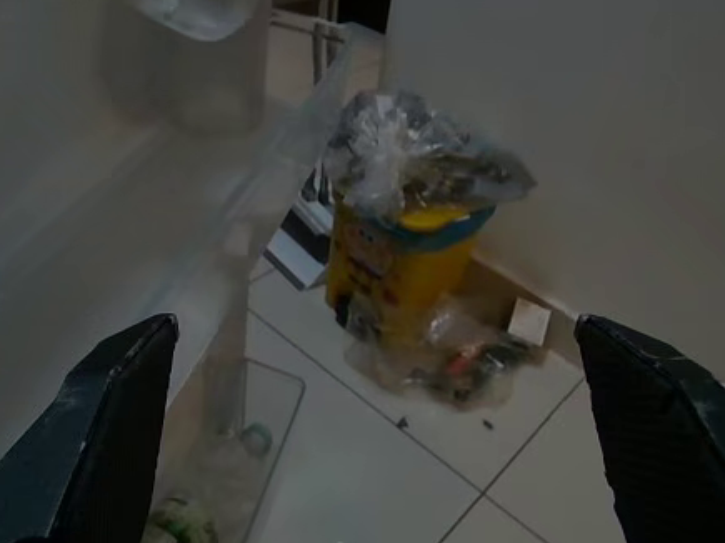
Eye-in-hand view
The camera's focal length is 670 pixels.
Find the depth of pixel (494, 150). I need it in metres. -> 1.099
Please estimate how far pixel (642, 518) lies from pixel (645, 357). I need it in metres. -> 0.022
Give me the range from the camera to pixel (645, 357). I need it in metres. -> 0.093
